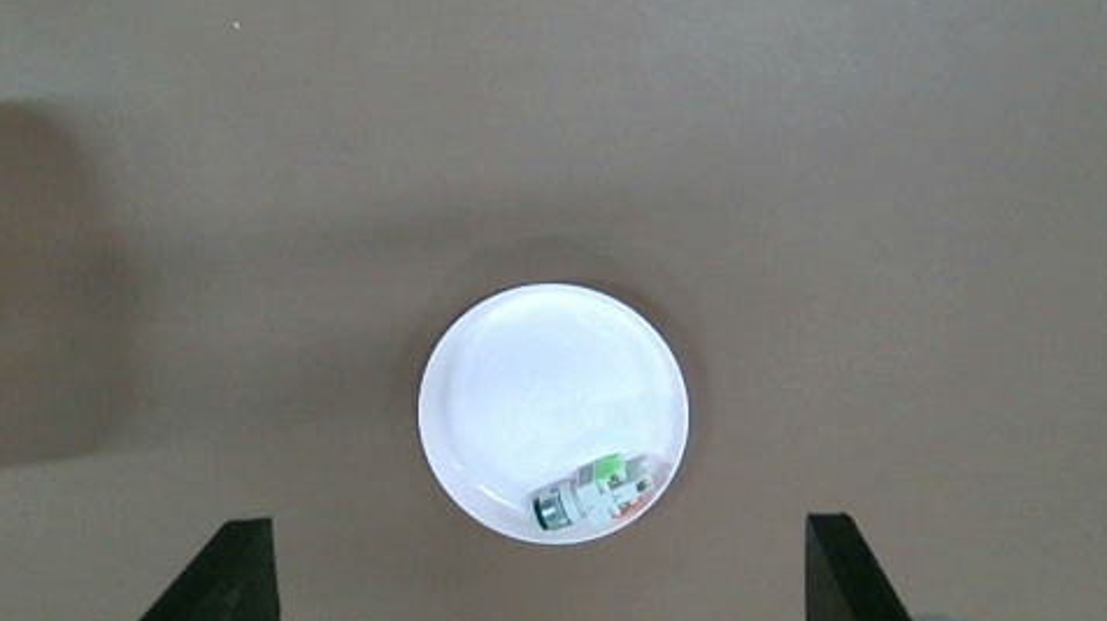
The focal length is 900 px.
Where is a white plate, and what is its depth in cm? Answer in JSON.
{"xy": [552, 377], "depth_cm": 61.6}
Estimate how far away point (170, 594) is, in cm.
12.4
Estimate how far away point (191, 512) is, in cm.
64.5
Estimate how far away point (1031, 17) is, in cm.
58.4
